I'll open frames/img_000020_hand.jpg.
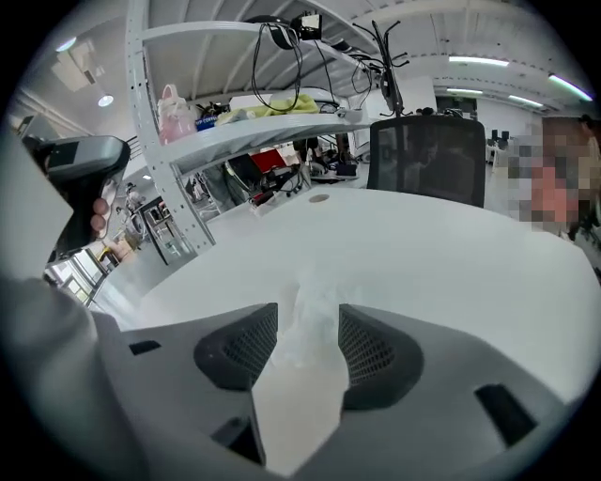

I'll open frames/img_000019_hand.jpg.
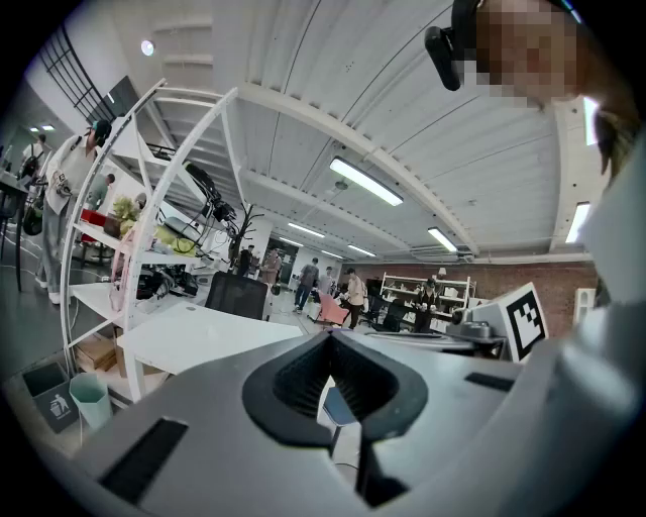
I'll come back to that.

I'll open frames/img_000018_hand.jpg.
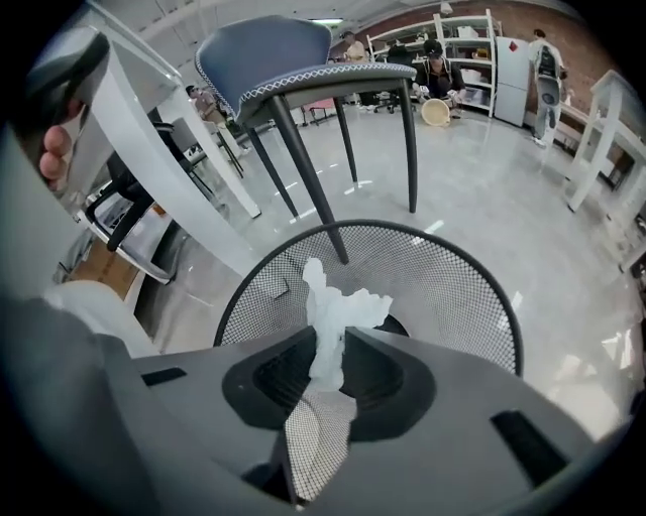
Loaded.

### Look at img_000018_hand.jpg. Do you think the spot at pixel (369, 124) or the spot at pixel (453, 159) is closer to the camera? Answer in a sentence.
Of the spot at pixel (369, 124) and the spot at pixel (453, 159), the shallower in depth is the spot at pixel (453, 159).

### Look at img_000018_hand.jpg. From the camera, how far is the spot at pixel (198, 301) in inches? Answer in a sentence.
By my estimate, the spot at pixel (198, 301) is 22.5 inches from the camera.

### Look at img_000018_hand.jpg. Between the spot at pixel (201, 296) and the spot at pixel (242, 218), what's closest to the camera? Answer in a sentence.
Weighing the spot at pixel (201, 296) against the spot at pixel (242, 218) for camera distance, the nearer is the spot at pixel (201, 296).

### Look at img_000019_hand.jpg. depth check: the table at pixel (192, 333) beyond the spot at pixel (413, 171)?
No.

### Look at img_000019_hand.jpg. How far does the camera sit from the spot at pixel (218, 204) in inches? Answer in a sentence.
The depth at the spot at pixel (218, 204) is 40.7 inches.

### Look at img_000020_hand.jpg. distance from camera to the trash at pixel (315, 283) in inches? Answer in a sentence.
The trash at pixel (315, 283) has a depth from the camera of 6.6 inches.

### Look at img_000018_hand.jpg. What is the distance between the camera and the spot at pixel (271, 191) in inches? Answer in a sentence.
The range from the camera to the spot at pixel (271, 191) is 36.2 inches.

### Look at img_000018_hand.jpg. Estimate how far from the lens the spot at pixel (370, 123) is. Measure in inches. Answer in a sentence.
The range from the camera to the spot at pixel (370, 123) is 53.9 inches.

